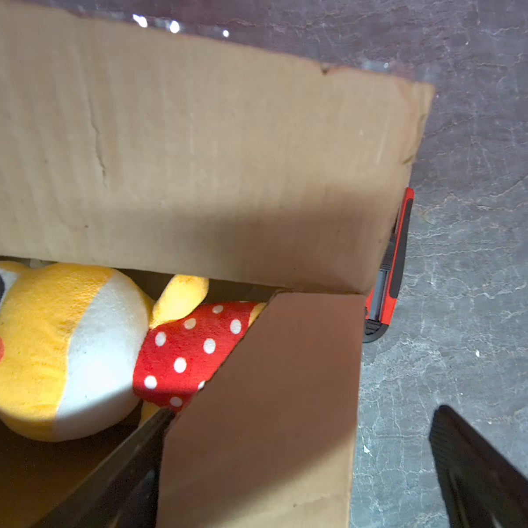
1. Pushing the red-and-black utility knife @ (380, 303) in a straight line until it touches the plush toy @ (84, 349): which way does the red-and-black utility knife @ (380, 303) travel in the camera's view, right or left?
left
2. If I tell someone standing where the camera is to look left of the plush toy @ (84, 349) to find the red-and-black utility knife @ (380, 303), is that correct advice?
no
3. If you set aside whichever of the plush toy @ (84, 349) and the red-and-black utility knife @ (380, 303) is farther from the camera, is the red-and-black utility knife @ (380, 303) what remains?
no
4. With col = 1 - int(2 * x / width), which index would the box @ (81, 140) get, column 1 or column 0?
column 1
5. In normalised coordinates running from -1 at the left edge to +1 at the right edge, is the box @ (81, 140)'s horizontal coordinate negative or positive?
negative
